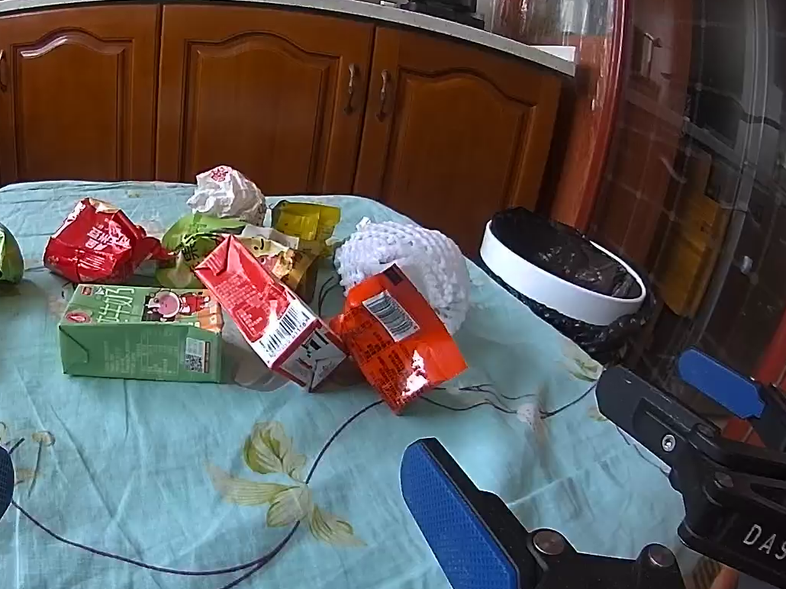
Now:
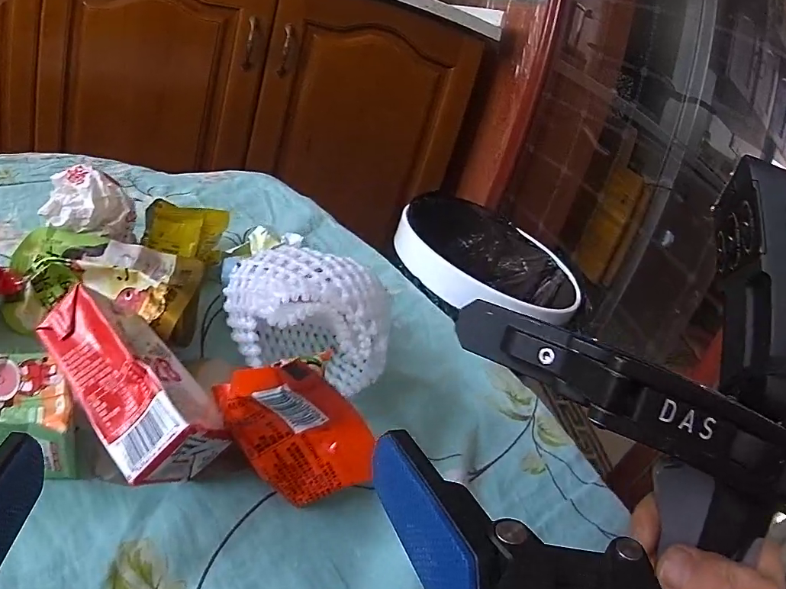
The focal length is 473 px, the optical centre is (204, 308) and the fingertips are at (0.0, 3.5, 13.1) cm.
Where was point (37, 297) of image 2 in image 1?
[187, 263]
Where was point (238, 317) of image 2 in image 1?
[349, 272]
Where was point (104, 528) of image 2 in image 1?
[242, 413]
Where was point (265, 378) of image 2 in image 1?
[371, 287]
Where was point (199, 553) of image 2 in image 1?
[318, 437]
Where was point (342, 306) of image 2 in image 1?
[428, 259]
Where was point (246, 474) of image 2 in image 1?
[356, 386]
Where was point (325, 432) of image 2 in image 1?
[418, 340]
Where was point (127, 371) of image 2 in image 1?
[269, 290]
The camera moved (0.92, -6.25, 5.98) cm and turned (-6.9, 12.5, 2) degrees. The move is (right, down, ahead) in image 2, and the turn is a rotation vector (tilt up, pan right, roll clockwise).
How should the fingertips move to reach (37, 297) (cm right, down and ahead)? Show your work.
Same point in image 1: (187, 263)
Lens distortion: small
With the camera's turn undone = (187, 263) rotated by (6.9, -12.5, -2) degrees = (77, 204)
Shift in y = 204 - 297 = -93 px
Pixels from centre = 204 - 308 = -104 px
Depth = (focal length * move down - pixels from centre * move ahead) / shift = (473 * (-6.25) - (-104) * 5.98) / (-93) = (-2956.25 - (-621.92)) / (-93) = -2334.33 / (-93) = 25.1 cm
Right of the camera ≈ -9.3 cm
Down from the camera ≈ -0.6 cm
Offset = (right, down, depth) - fingertips = (-9.3, -0.6, 25.1) - (0.0, 3.5, 13.1) = (-9.3, -4.1, 12.0) cm
Between the fingers? no
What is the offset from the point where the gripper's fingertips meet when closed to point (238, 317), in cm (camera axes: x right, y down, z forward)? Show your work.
Same point in image 1: (349, 272)
Lens distortion: small
With the camera's turn undone = (349, 272) rotated by (6.9, -12.5, -2) degrees = (241, 213)
Shift in y = 213 - 317 = -104 px
Pixels from centre = 213 - 308 = -95 px
Depth = (focal length * move down - pixels from centre * move ahead) / shift = (473 * (-6.25) - (-95) * 5.98) / (-104) = (-2956.25 - (-568.1)) / (-104) = -2388.15 / (-104) = 23.0 cm
Right of the camera = (x - centre x) * depth / focal length = (238 - 204) * 23.0 / 473 = 1.7 cm
Down from the camera = (y - centre y) * depth / focal length = (317 - 308) * 23.0 / 473 = 0.4 cm
Offset = (right, down, depth) - fingertips = (1.7, 0.4, 23.0) - (0.0, 3.5, 13.1) = (1.7, -3.1, 9.9) cm
Between the fingers? no
